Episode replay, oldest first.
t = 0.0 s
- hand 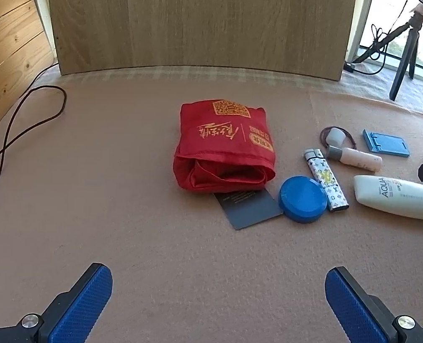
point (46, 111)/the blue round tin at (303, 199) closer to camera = blue round tin at (303, 199)
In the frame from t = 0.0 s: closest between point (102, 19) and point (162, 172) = point (162, 172)
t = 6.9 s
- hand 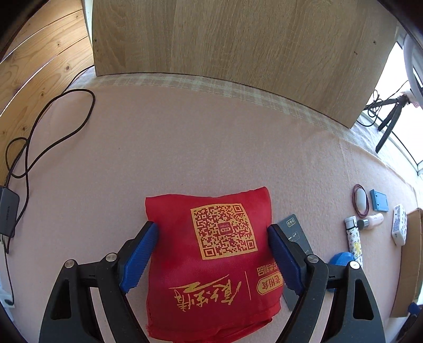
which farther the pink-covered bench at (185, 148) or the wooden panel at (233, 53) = wooden panel
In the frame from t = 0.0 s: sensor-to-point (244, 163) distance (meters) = 0.240
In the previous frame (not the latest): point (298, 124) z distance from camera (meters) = 0.326
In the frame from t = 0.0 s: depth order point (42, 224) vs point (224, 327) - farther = point (42, 224)
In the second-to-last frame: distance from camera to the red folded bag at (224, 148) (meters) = 0.241
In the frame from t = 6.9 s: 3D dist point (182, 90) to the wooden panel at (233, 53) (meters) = 0.100
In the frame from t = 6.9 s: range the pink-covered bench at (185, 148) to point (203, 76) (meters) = 0.153
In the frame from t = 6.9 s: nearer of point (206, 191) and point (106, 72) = point (206, 191)
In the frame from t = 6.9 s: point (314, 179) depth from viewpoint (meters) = 0.170
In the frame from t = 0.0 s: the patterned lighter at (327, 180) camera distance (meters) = 0.254
